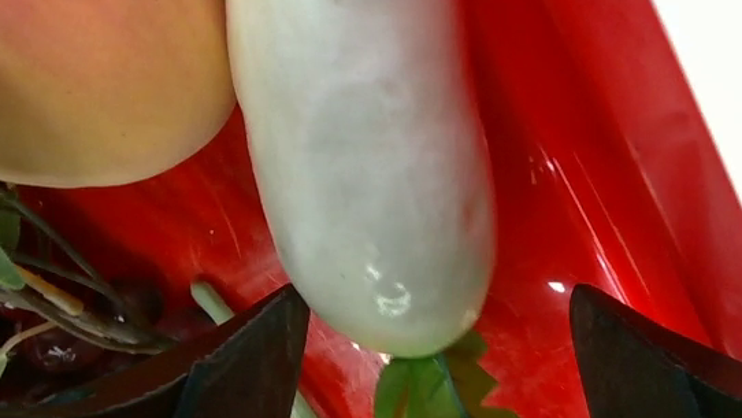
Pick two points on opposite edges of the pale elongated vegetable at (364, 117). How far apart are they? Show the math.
Real size ≈ 4.9 cm
Edge pixels: (249, 142), (468, 95)
Apparent size = √((468 − 249)² + (142 − 95)²) = 224 px
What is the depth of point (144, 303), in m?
0.166
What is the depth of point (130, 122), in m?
0.111
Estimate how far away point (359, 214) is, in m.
0.113
